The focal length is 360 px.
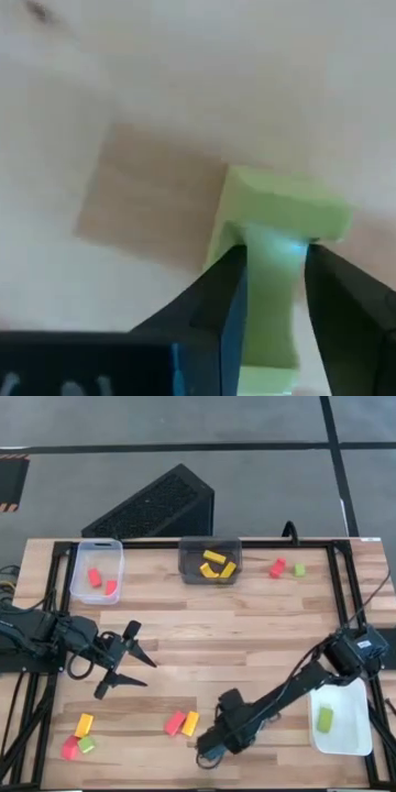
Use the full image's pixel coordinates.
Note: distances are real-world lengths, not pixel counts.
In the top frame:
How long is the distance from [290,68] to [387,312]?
0.266 feet

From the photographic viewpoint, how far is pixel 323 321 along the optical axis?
0.083m

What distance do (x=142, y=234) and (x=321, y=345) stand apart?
0.066 meters

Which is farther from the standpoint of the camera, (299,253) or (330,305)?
(299,253)

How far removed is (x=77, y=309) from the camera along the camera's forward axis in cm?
12.8

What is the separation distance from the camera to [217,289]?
75mm

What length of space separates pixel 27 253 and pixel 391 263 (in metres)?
0.135

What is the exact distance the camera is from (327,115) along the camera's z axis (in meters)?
0.117

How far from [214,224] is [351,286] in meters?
0.058

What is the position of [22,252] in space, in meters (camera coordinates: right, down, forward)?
(-0.055, 0.017, 0.120)

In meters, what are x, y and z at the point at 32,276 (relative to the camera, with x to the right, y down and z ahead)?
(-0.053, 0.026, 0.122)

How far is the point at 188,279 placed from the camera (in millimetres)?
129

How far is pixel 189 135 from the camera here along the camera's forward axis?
115mm

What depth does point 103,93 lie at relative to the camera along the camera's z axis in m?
0.109

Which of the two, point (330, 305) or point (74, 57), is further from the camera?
point (74, 57)

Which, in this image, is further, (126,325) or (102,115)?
(126,325)

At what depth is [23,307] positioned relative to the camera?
125 millimetres

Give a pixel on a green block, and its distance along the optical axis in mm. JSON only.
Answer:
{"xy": [274, 236], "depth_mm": 120}
